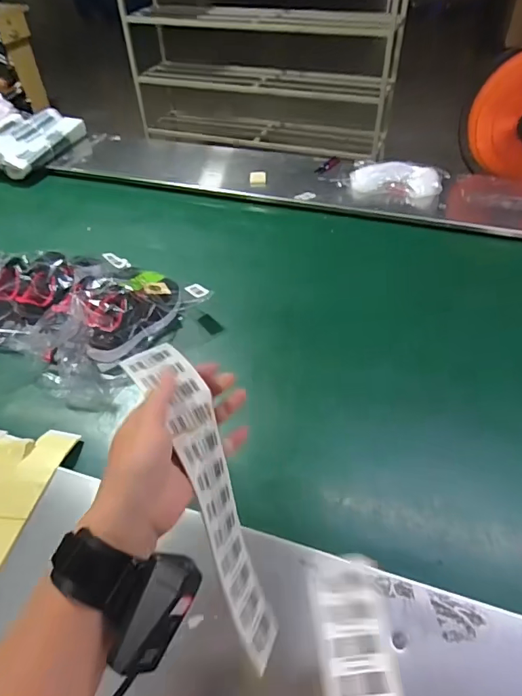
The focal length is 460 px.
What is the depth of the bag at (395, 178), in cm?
114.0
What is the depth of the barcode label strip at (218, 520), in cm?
40.7
